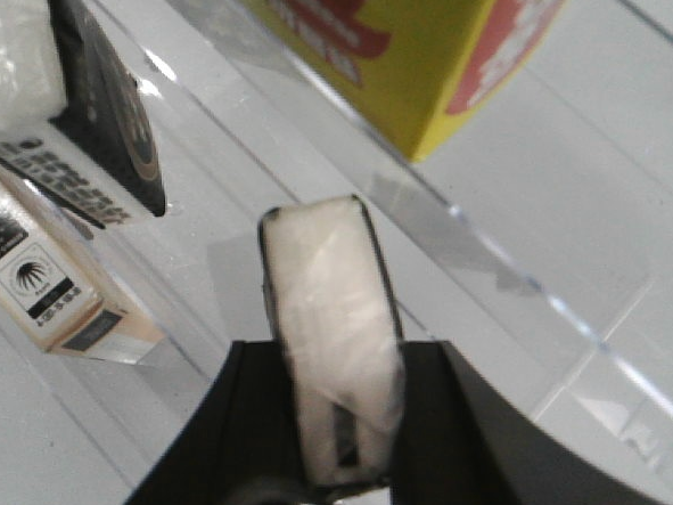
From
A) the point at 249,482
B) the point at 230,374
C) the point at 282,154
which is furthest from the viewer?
the point at 282,154

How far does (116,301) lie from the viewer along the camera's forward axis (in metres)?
0.178

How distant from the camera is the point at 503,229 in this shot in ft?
0.908

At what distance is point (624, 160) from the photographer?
0.951ft

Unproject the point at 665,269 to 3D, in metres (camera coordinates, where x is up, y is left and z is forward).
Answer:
(-0.008, -0.160, 0.277)

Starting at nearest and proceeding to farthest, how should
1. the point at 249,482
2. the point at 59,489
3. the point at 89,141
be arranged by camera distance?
the point at 249,482 → the point at 89,141 → the point at 59,489

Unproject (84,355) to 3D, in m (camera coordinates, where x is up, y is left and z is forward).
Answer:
(-0.034, 0.084, 0.189)

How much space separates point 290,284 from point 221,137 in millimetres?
197

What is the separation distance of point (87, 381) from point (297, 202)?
4.84 inches

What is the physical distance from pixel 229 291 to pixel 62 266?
0.096 meters

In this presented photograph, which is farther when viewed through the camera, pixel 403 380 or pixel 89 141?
pixel 89 141

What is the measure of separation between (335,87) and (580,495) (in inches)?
3.57

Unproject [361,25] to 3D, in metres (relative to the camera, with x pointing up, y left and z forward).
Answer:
(0.039, -0.004, 0.095)

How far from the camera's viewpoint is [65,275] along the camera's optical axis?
0.169 meters

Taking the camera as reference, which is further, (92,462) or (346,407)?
(92,462)

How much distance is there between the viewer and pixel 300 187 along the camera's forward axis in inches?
10.78

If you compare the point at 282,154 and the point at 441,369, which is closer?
the point at 441,369

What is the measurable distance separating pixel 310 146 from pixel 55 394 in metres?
0.161

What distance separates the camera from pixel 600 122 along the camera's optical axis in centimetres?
29.4

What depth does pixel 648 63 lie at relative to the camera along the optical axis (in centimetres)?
30.5

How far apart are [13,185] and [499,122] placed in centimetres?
22.3

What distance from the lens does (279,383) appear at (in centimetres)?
9.8

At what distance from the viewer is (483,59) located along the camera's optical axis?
90mm
